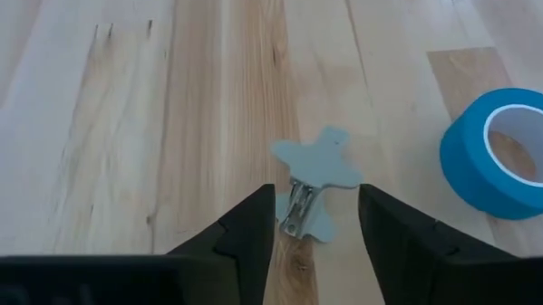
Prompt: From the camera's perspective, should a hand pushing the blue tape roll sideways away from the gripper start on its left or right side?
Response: Left.

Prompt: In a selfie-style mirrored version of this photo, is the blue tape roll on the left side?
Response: Yes.

